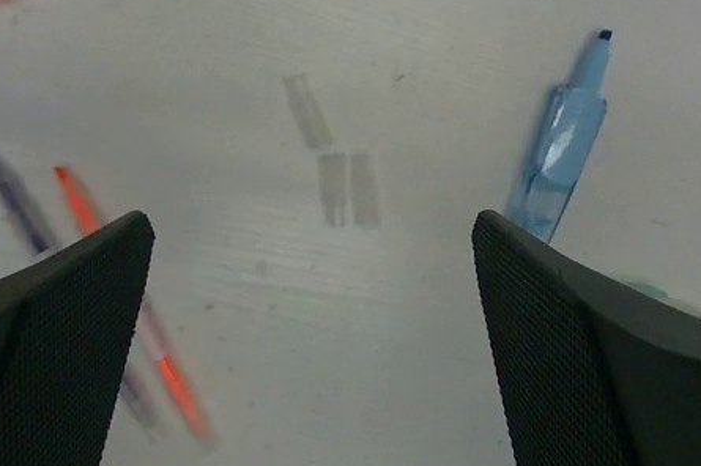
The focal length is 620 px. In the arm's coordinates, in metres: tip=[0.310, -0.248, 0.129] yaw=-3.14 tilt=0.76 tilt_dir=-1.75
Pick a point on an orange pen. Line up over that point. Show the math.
Orange pen: at (70, 183)
Spot straight below the gripper: (266, 186)
Offset right in the picture ≈ -0.081 m
Offset up in the picture ≈ 0.003 m
Picture right, in the arm's axes = (cos(yaw), sin(yaw)) = (cos(-3.14), sin(-3.14)) = (-1.000, -0.002)
Picture up, in the arm's axes = (-sin(yaw), cos(yaw)) = (0.002, -1.000)
Move = offset right × picture right + offset up × picture up = -0.081 × (-1.000, -0.002) + 0.003 × (0.002, -1.000) = (0.081, -0.003) m
Goal = tip + move = (0.310, -0.248) + (0.081, -0.003) = (0.391, -0.251) m
Length of the move = √(0.081² + (-0.003)²) = 0.081 m
Lined up before the move (within 0.02 m)? 0.081 ≥ 0.02, so no
